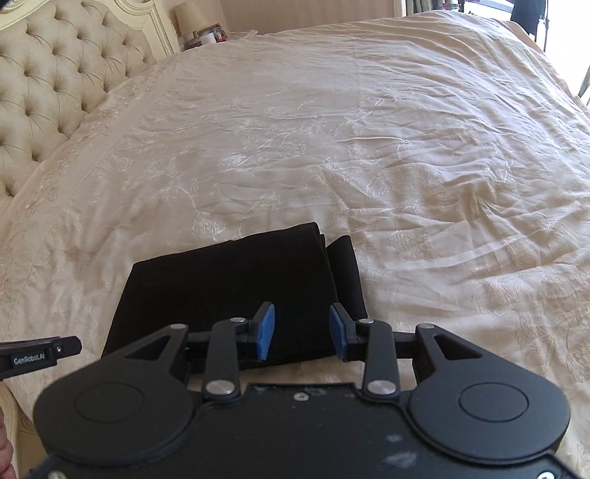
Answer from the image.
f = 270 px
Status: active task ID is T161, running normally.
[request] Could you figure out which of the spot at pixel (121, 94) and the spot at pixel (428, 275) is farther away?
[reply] the spot at pixel (121, 94)
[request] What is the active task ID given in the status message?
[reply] The active task ID is T161.
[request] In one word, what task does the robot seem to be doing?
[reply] Folding
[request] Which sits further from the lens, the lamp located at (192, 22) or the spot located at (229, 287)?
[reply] the lamp
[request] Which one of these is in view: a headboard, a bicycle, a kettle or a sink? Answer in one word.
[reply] Headboard
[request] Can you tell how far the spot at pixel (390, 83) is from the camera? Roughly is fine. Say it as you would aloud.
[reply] fifty-six centimetres
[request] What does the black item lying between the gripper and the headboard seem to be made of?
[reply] Dark fabric
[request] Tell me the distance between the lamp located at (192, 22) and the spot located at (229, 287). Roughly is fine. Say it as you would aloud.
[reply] one hundred eighty-three centimetres
